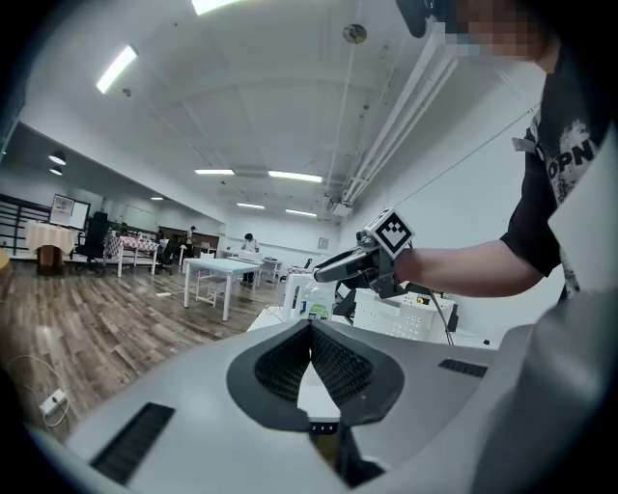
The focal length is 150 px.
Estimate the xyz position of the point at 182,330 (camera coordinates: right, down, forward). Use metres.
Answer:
(-1.443, 0.945, 1.239)

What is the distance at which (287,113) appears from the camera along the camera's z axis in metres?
2.211

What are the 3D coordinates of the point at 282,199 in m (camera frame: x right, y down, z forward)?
(-1.067, -2.049, 5.792)

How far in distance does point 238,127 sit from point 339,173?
9.211 feet

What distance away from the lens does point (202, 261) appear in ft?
6.170

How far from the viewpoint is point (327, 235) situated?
6.072 m

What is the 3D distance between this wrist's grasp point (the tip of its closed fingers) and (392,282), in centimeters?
20.6

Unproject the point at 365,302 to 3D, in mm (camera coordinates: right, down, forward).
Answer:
(178, 168, 423)

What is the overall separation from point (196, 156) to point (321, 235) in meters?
5.286

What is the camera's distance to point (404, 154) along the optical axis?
1921 millimetres

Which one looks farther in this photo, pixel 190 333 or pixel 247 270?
pixel 247 270

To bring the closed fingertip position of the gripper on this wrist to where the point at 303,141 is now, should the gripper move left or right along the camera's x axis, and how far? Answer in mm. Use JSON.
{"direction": "left", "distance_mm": 114}

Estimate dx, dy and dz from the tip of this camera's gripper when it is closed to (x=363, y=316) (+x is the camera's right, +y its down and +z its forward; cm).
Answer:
(16.8, 16.4, 31.4)

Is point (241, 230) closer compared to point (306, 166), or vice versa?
point (306, 166)

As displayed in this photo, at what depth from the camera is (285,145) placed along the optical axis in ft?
10.149

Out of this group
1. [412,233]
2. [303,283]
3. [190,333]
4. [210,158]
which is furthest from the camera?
[210,158]

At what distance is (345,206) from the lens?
4.334 m

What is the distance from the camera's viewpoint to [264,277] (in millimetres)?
5897

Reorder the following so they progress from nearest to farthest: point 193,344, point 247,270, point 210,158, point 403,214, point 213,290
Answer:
point 193,344 < point 403,214 < point 247,270 < point 213,290 < point 210,158

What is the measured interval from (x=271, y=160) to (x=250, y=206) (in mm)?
2545

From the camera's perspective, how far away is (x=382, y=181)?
273.1cm

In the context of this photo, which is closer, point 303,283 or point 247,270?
point 303,283

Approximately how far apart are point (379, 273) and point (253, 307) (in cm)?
283.2

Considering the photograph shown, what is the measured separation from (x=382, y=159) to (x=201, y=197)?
577.9 centimetres

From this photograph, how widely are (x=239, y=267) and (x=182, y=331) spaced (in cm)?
118.7

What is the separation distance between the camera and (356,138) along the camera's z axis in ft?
8.446

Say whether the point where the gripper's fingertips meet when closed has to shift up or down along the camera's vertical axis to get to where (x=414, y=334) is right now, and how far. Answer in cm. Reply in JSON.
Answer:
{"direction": "down", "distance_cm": 15.2}
